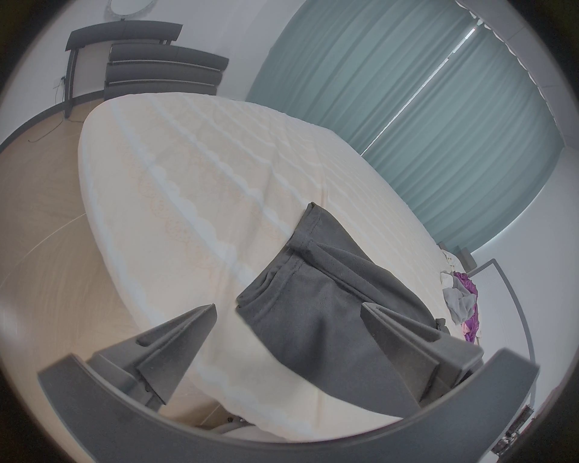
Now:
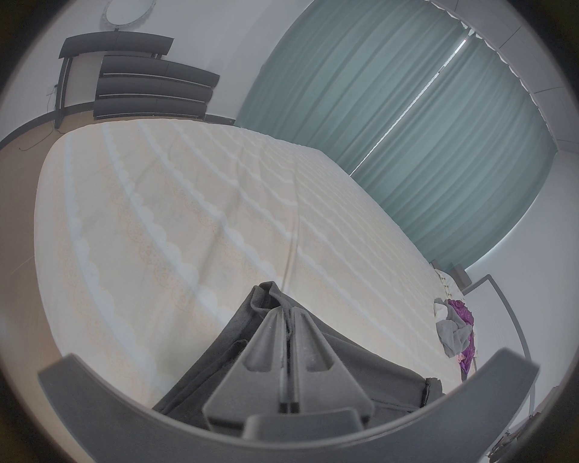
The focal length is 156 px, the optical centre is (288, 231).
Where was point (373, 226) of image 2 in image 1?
[384, 197]
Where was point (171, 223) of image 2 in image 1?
[234, 163]
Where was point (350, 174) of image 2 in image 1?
[361, 154]
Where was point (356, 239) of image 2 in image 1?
[370, 202]
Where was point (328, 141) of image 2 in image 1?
[339, 122]
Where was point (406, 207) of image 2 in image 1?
[415, 188]
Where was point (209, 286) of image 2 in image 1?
[271, 206]
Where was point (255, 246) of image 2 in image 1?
[297, 188]
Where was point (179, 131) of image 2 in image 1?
[215, 104]
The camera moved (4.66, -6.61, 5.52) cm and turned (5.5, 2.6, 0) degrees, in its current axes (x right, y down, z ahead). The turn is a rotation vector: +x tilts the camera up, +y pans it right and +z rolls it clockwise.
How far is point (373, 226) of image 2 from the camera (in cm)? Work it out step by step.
In image 1: (384, 197)
Lens distortion: too large to triangulate
Depth by eye ≈ 58.7 cm
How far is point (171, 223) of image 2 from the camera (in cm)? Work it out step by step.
In image 1: (234, 163)
Lens distortion: too large to triangulate
Depth by eye ≈ 15.0 cm
